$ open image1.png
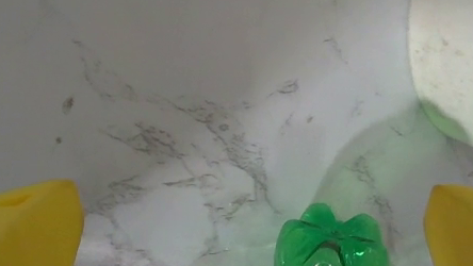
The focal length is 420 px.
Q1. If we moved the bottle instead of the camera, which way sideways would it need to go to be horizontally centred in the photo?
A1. left

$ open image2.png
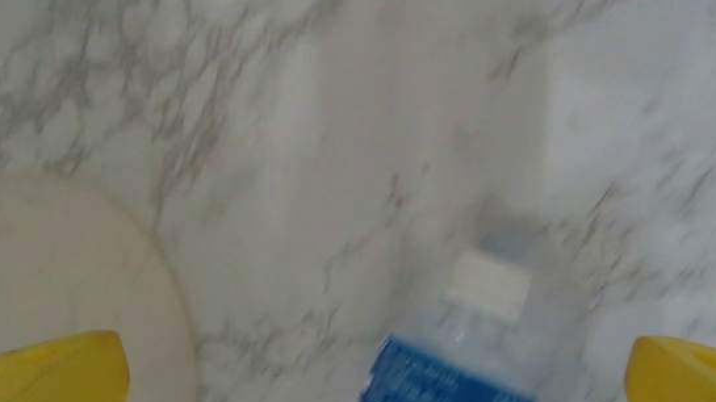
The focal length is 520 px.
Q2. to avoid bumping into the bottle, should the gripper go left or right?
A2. left

